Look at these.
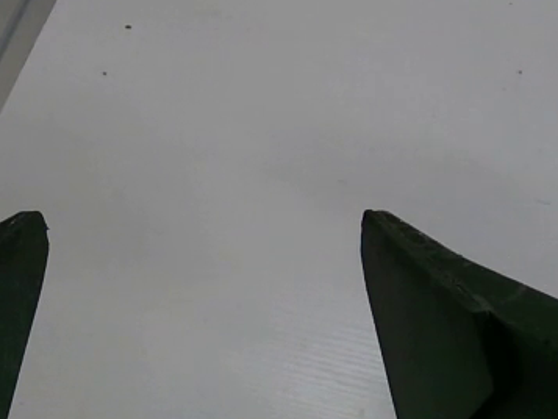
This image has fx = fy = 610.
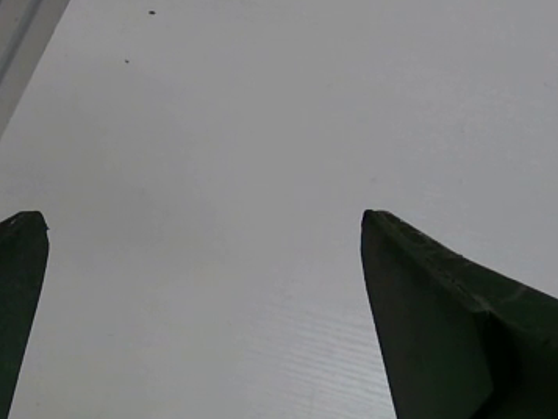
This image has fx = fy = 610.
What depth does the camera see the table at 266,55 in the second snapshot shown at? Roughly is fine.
Maybe 44 cm.
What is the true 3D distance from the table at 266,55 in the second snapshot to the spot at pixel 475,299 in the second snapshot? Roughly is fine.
Roughly 38 cm in a straight line.
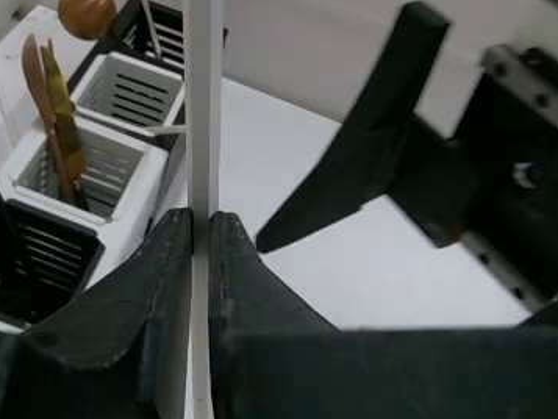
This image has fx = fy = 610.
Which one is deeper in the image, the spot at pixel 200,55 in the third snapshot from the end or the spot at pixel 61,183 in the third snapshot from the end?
The spot at pixel 200,55 in the third snapshot from the end, I'd say.
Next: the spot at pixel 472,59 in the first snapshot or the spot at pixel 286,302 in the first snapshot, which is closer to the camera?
The spot at pixel 286,302 in the first snapshot sits closer.
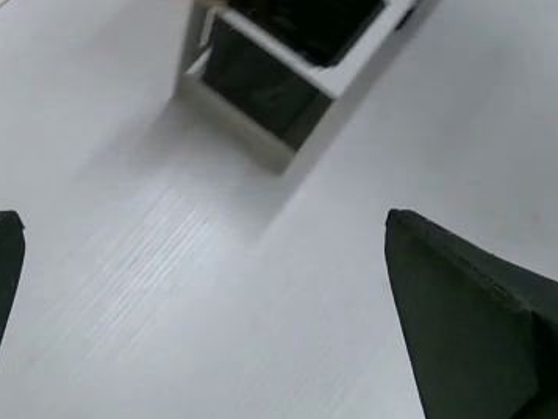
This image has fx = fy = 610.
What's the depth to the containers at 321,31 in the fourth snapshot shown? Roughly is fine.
Close to 45 cm.
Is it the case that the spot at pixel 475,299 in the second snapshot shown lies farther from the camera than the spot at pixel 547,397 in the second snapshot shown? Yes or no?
yes
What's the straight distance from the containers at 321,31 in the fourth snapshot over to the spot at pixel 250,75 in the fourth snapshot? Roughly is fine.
roughly 8 cm
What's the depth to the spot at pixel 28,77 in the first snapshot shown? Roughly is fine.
Its depth is about 43 cm.
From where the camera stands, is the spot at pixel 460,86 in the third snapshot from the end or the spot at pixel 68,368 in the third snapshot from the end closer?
The spot at pixel 68,368 in the third snapshot from the end.
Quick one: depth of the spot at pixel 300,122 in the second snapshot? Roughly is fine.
Maybe 43 cm.
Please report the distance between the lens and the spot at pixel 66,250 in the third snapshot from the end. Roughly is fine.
I'd say 37 cm.
